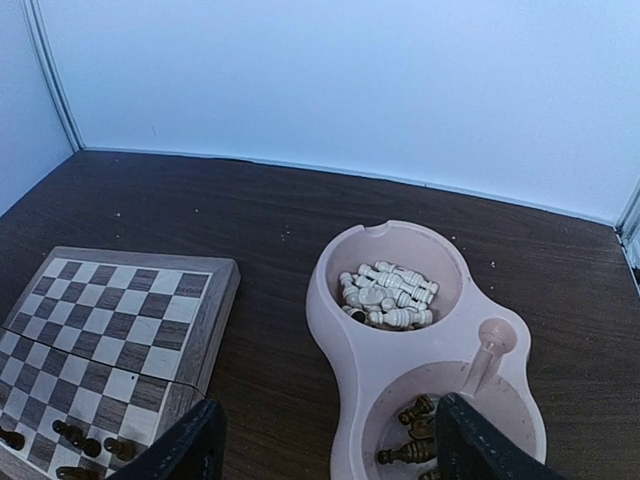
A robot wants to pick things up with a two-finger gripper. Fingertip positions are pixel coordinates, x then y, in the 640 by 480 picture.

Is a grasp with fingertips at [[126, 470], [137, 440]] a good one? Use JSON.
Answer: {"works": false, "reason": "slips"}

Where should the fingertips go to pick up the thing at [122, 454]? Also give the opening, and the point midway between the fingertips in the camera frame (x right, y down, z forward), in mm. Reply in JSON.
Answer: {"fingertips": [[111, 468], [128, 431]], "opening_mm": 35, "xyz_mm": [-158, 164, 192]}

